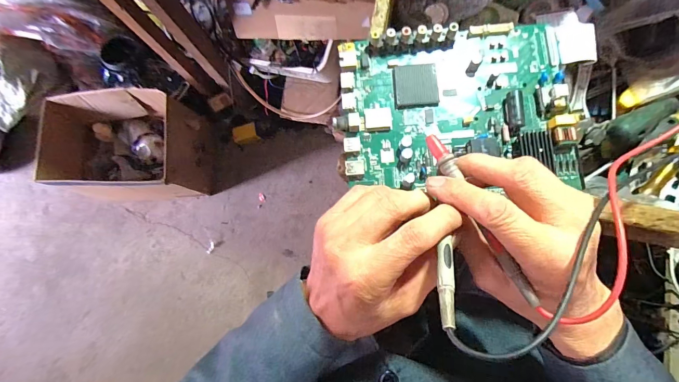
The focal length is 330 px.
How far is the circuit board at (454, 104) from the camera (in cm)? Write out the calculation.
Opposite edges: (330, 119), (577, 119)
Physical size ~ 22.1 cm
Apparent size = 577 - 330 = 247 px
Depth = focal length * physical size / apparent size = 330 * 22.1 / 247 = 29.5 cm
